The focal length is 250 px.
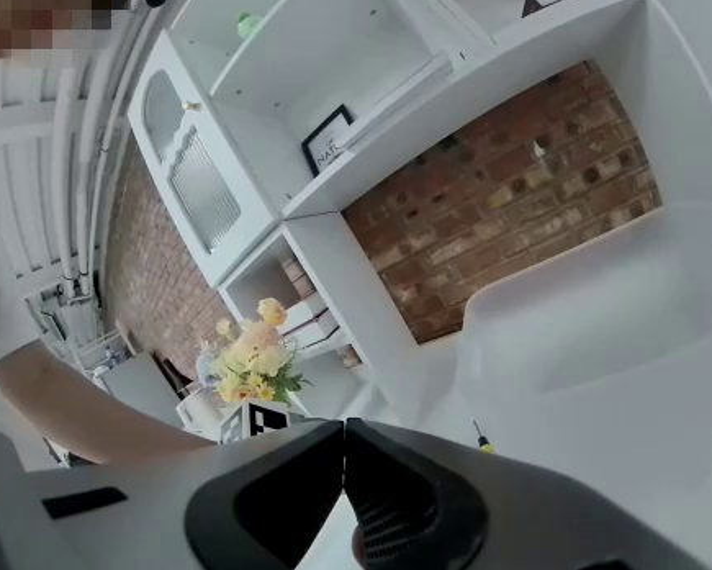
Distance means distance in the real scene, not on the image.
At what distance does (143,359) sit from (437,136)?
102.40 inches

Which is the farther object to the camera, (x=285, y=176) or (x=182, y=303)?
(x=182, y=303)

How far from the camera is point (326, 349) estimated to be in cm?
51.7

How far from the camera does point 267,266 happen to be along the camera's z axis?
65.6 centimetres

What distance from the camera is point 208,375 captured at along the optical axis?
41.6 centimetres

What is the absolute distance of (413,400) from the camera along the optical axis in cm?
52.9

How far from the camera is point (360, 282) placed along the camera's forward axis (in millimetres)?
557

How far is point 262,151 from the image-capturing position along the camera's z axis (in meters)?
0.472

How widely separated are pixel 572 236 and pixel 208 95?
2.842ft

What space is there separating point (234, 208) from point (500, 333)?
1.769 ft

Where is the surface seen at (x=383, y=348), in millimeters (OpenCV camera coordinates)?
(61, 136, 521)

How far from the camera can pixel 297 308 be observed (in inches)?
21.17

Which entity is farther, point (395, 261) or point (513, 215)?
point (395, 261)

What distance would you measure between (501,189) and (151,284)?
200.5 centimetres

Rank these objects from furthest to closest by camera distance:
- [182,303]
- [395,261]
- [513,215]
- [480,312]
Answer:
[182,303]
[395,261]
[513,215]
[480,312]

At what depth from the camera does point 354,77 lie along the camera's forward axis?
0.504m

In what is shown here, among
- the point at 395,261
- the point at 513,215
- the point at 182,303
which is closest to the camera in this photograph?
the point at 513,215

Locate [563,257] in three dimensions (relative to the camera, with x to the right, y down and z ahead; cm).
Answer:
(30.2, -4.3, 30.2)

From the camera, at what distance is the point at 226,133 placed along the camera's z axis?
40.6cm

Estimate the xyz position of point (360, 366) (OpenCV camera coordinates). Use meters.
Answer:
(0.017, 0.267, 0.788)

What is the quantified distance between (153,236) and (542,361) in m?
1.823

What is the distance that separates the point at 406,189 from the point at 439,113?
276mm

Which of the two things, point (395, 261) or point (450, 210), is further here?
point (395, 261)
